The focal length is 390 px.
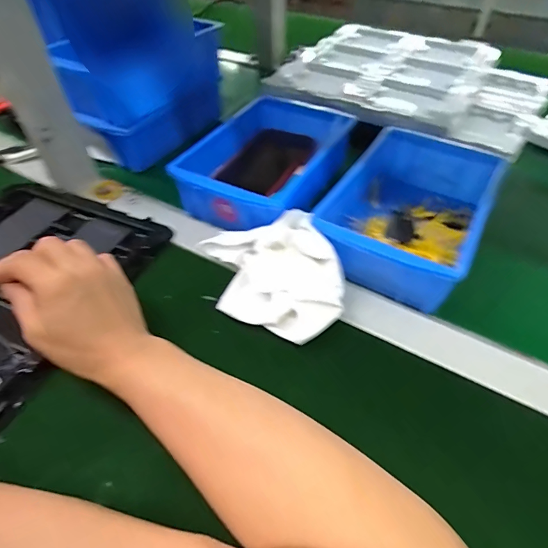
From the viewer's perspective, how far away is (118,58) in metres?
0.478

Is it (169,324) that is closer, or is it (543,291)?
(169,324)

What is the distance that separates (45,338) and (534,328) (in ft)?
2.252

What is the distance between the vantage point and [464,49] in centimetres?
65.1

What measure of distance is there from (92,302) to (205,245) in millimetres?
134

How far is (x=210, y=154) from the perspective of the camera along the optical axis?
1.454 ft

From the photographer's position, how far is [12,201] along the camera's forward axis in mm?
461

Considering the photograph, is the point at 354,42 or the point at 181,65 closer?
the point at 181,65

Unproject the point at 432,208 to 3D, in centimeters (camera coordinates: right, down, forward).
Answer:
(17.4, -7.1, 42.4)

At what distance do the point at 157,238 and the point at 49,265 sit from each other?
14.5cm

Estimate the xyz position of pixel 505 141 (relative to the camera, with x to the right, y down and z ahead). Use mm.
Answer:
(305, -175, 510)

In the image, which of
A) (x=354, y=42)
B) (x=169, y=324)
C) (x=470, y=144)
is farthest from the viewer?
(x=354, y=42)

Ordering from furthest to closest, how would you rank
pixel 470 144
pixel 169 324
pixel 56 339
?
pixel 470 144 > pixel 169 324 > pixel 56 339

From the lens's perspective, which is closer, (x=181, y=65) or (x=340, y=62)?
(x=181, y=65)

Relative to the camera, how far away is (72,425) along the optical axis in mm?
275

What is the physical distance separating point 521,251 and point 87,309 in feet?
2.016

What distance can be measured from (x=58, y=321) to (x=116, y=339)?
40 mm

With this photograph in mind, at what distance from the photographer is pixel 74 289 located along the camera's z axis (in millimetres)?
264

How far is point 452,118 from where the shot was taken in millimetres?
525

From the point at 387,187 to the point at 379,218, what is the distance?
83mm

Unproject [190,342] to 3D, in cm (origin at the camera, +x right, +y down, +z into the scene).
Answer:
(-7.3, 6.0, 34.0)

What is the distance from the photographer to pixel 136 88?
1.944ft

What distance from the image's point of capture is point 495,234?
60.7 centimetres
